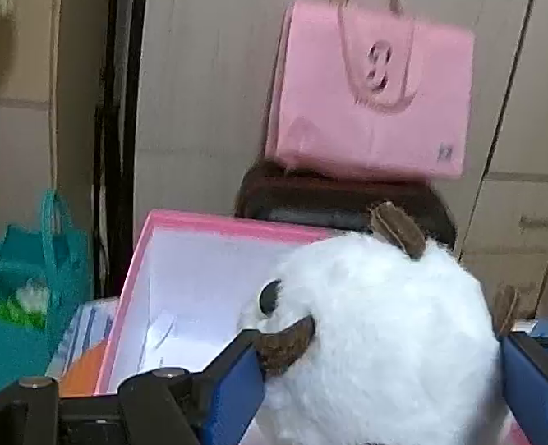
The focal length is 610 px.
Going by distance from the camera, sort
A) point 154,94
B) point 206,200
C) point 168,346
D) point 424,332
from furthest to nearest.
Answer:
point 206,200, point 154,94, point 168,346, point 424,332

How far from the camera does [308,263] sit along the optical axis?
0.515 ft

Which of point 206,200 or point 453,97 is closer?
point 453,97

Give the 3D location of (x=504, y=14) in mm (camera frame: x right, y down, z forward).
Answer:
(419, -390, 1037)

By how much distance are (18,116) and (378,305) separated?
1.159 metres

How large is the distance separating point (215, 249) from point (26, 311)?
0.699 m

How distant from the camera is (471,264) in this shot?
52.52 inches

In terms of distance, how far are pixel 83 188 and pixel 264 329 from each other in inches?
49.16

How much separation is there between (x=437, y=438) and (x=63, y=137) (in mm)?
1182

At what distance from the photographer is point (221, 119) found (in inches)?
42.46

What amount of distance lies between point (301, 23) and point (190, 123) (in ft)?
0.886

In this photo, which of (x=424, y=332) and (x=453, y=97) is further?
(x=453, y=97)

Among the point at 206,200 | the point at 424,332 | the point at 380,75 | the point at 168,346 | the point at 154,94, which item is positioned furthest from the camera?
the point at 206,200

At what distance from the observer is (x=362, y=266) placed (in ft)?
0.490

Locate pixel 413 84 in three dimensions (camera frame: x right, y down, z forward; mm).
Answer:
(225, -227, 968)

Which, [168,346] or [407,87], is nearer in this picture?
[168,346]

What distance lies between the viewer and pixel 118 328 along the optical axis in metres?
0.313

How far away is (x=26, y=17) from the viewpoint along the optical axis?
41.14 inches

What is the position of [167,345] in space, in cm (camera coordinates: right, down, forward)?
(-8.0, 8.9, 44.1)

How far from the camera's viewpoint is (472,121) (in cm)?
114.4

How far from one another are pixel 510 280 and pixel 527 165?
30.8cm

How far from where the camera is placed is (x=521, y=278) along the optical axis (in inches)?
54.30

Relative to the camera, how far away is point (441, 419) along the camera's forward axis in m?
0.131
